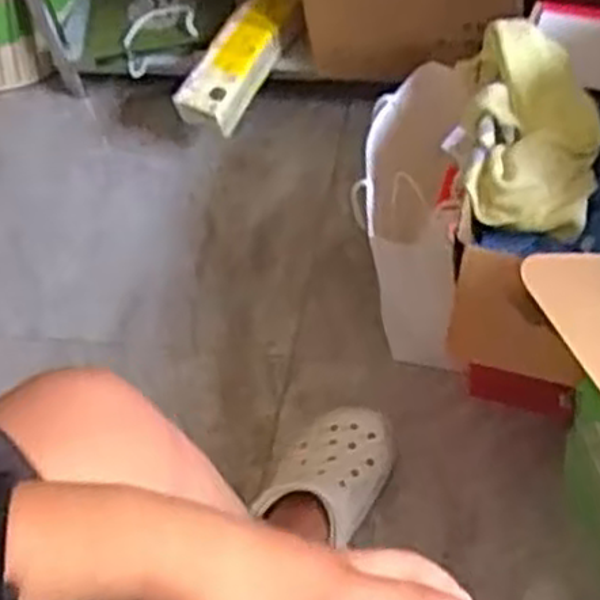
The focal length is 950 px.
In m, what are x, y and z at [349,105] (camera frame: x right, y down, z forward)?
(0.077, -0.283, 1.433)

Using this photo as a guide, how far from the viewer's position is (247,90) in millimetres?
1375

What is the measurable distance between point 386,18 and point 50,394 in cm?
87.4

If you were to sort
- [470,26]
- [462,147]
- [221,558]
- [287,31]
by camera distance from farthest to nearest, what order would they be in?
[287,31] → [470,26] → [462,147] → [221,558]

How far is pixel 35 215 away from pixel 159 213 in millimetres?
186

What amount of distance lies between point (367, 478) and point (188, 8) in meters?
0.811

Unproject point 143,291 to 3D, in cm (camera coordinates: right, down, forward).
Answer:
(-20.3, -0.8, 130.4)

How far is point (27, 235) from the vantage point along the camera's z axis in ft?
4.662

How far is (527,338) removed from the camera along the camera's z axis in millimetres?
881

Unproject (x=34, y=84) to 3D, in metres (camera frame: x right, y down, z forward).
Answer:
(-0.399, -0.324, 1.565)

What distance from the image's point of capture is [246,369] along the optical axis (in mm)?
1190

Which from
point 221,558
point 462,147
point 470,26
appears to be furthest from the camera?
point 470,26

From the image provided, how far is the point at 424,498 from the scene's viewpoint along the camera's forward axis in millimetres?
1004

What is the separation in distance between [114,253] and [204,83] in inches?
10.21

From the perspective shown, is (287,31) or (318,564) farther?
(287,31)

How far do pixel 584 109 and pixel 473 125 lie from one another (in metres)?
0.134

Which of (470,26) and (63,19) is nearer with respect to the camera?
(470,26)

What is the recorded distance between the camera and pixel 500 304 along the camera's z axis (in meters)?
0.895

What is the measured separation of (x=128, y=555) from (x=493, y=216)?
634 mm

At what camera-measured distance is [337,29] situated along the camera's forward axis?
4.328 ft

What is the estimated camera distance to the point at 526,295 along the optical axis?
659 millimetres

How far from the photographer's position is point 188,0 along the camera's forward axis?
5.011 ft

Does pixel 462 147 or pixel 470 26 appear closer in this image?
pixel 462 147
